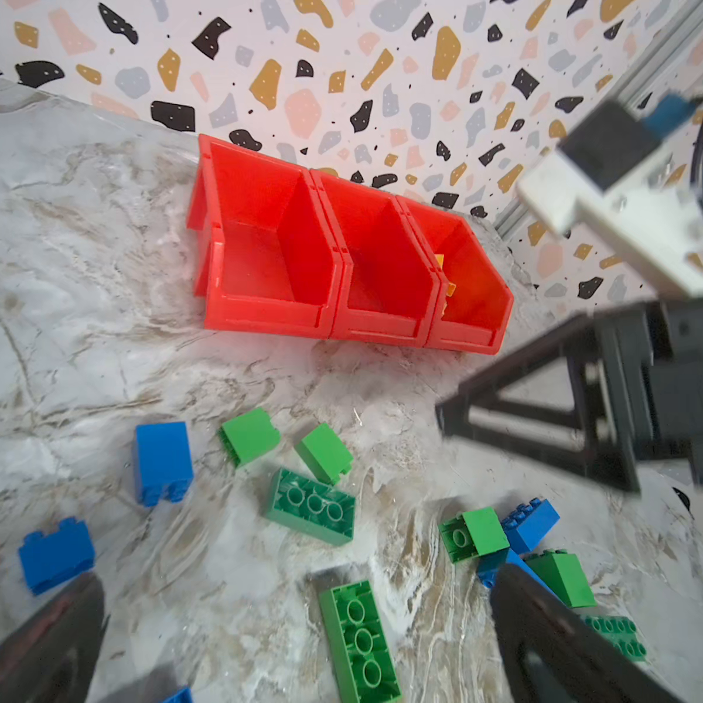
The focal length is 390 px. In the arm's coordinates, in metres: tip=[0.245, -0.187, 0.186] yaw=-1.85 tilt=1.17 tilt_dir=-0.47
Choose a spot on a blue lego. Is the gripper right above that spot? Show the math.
Blue lego: at (59, 555)
Where the gripper would land: (164, 659)
Gap right in the picture ≈ -0.065 m
Gap up in the picture ≈ 0.039 m
Picture right, in the arm's axes = (cos(yaw), sin(yaw)) = (cos(-1.85), sin(-1.85)) = (-0.276, -0.961)
Picture up, in the arm's axes = (-sin(yaw), cos(yaw)) = (0.961, -0.276)
Move = gap right × picture right + gap up × picture up = -0.065 × (-0.276, -0.961) + 0.039 × (0.961, -0.276) = (0.055, 0.052) m
New position = tip + move = (0.245, -0.187) + (0.055, 0.052) = (0.300, -0.135) m
Distance to move = √(0.055² + 0.052²) = 0.076 m
Lined up (within 0.02 m)? 0.076 ≥ 0.02, so no
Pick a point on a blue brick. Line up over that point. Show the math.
Blue brick: at (532, 521)
Where the gripper would land: (164, 659)
Gap right in the picture ≈ 0.298 m
Gap up in the picture ≈ 0.100 m
Picture right, in the arm's axes = (cos(yaw), sin(yaw)) = (cos(-1.85), sin(-1.85)) = (-0.276, -0.961)
Picture up, in the arm's axes = (-sin(yaw), cos(yaw)) = (0.961, -0.276)
Move = gap right × picture right + gap up × picture up = 0.298 × (-0.276, -0.961) + 0.100 × (0.961, -0.276) = (0.014, -0.314) m
New position = tip + move = (0.245, -0.187) + (0.014, -0.314) = (0.259, -0.501) m
Distance to move = √(0.014² + (-0.314)²) = 0.314 m
Already lined up (within 0.02 m)? 0.314 ≥ 0.02, so no
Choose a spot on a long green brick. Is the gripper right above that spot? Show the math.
Long green brick: at (359, 652)
Where the gripper would land: (164, 659)
Gap right in the picture ≈ 0.115 m
Gap up in the picture ≈ 0.004 m
Picture right, in the arm's axes = (cos(yaw), sin(yaw)) = (cos(-1.85), sin(-1.85)) = (-0.276, -0.961)
Picture up, in the arm's axes = (-sin(yaw), cos(yaw)) = (0.961, -0.276)
Move = gap right × picture right + gap up × picture up = 0.115 × (-0.276, -0.961) + 0.004 × (0.961, -0.276) = (-0.028, -0.112) m
New position = tip + move = (0.245, -0.187) + (-0.028, -0.112) = (0.217, -0.299) m
Distance to move = √((-0.028)² + (-0.112)²) = 0.115 m
Lined up (within 0.02 m)? 0.115 ≥ 0.02, so no
